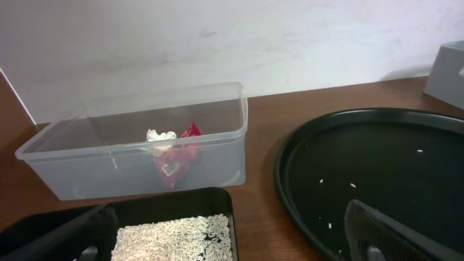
The along-axis distance from the fingertips to the shallow black tray at pixel (388, 151) works out to 9.6 in.
The shallow black tray at pixel (388, 151) lies to the gripper's right.
Aligning the TCP with the red wrapper at pixel (172, 162) requires a shift to the left.
The approach depth from the fingertips to the red wrapper at pixel (172, 162) is about 7.4 in.
